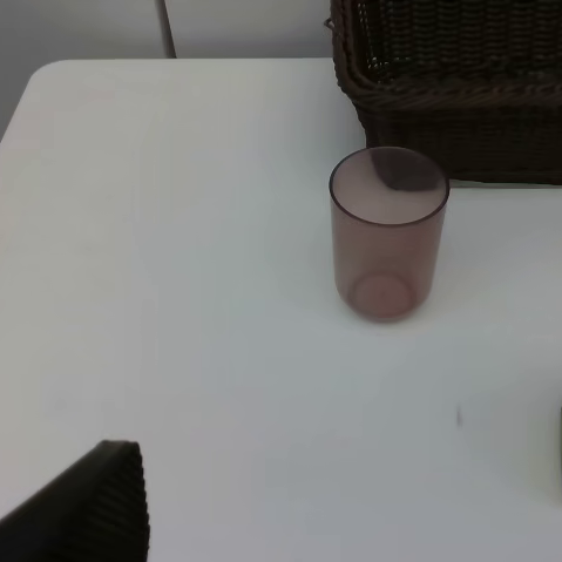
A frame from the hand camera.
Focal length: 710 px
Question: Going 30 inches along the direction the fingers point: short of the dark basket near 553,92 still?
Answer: No.

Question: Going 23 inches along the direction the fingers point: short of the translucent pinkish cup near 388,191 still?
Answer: No.

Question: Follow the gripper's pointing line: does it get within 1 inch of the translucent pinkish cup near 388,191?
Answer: No.

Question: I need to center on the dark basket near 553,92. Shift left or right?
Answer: From the hand's current position, the dark basket near 553,92 is to the right.

